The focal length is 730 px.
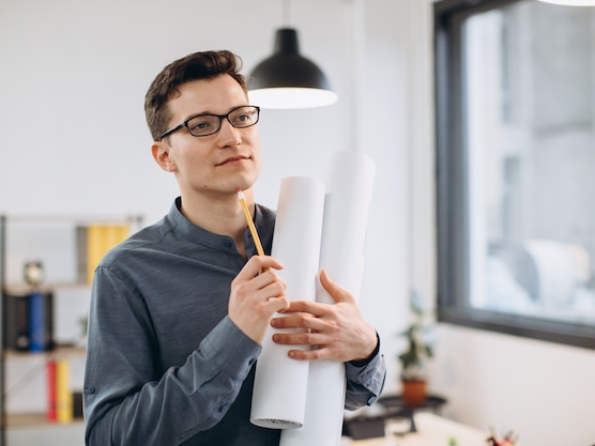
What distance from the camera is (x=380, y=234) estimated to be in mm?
4288

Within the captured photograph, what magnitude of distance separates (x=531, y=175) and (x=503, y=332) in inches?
32.4

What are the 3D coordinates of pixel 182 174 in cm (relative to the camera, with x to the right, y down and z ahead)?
(-22, -9, 138)

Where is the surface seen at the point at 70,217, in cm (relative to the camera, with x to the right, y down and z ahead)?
(-119, -3, 381)

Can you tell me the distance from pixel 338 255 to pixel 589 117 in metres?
2.59

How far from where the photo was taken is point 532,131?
3.85 m

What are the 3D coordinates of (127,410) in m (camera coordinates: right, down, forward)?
(-0.28, 0.31, 1.19)

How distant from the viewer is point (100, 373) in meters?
1.24

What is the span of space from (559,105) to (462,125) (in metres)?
0.61

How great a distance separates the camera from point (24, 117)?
150 inches

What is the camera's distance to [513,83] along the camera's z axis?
13.1 ft

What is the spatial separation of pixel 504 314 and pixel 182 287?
285 cm

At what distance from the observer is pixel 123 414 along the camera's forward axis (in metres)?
1.20

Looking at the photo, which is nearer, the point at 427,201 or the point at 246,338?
the point at 246,338

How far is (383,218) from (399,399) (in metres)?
1.03

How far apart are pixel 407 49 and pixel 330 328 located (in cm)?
340

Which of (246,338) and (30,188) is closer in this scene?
(246,338)

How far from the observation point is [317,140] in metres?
4.35

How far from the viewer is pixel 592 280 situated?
3480mm

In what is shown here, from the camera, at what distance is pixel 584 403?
3.18 meters
